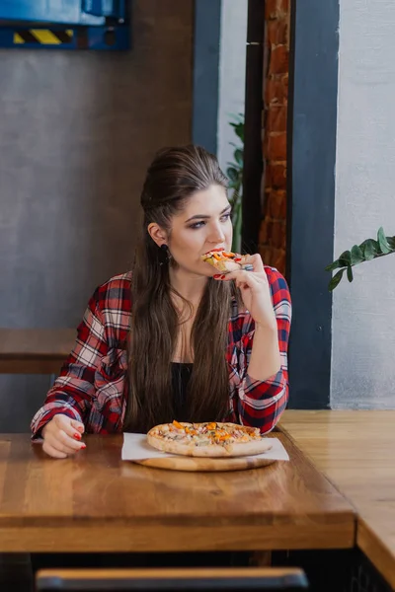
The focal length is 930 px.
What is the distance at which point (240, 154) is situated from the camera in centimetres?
533

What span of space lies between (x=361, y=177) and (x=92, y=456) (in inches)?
47.9

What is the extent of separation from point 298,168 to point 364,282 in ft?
1.26

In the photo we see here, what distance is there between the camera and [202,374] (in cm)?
231

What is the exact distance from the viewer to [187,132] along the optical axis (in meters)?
5.23

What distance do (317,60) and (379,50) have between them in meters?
0.19

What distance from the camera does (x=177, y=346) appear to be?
2385mm

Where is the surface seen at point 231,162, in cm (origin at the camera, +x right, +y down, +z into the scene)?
(20, -80, 559)

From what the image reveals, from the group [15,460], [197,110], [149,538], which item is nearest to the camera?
[149,538]

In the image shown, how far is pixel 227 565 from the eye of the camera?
2105 millimetres

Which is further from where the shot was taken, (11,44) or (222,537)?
(11,44)

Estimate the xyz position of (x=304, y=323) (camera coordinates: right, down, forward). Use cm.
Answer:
(31, 8, 272)

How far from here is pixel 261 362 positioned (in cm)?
220

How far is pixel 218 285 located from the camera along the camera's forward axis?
2396mm

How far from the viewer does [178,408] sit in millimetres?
2330

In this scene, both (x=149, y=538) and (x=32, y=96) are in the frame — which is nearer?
(x=149, y=538)

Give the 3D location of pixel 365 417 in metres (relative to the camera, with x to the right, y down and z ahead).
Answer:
(0.47, 0.34, 2.61)

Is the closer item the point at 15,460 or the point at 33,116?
the point at 15,460

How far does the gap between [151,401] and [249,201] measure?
134 cm

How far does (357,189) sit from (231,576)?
1.89 m

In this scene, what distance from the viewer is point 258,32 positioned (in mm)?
3475

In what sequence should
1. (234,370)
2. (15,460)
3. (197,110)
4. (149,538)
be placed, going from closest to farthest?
(149,538), (15,460), (234,370), (197,110)

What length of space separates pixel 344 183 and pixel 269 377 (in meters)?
0.76
